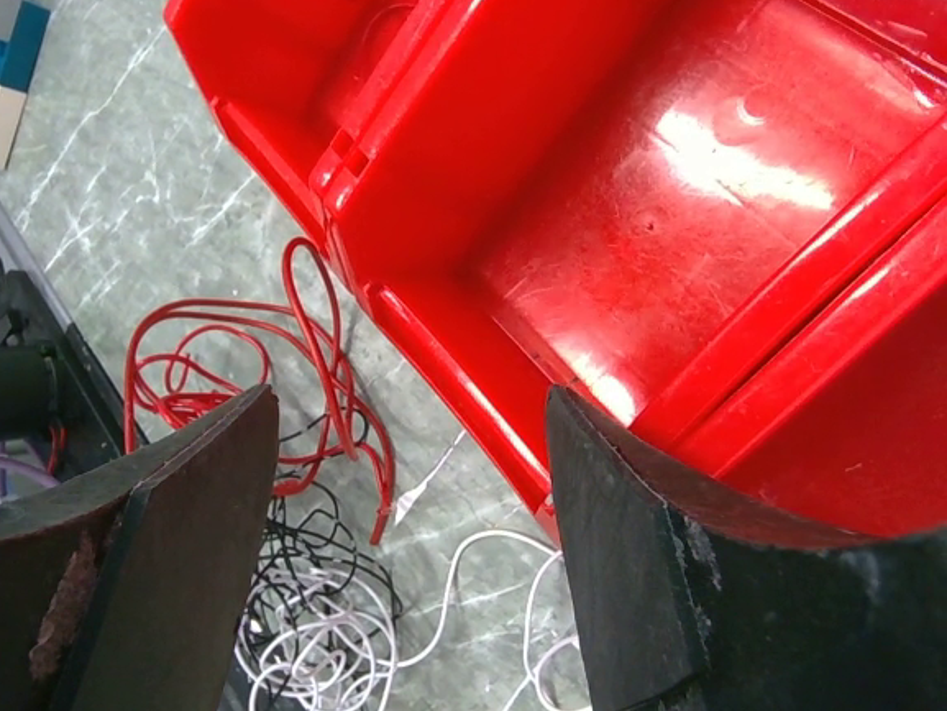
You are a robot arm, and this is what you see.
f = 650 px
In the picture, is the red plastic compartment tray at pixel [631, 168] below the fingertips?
No
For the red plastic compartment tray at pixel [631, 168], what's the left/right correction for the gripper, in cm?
Right 7.2 centimeters
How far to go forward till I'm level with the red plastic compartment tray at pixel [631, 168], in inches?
Approx. 4.0 inches
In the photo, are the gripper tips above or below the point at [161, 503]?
Above
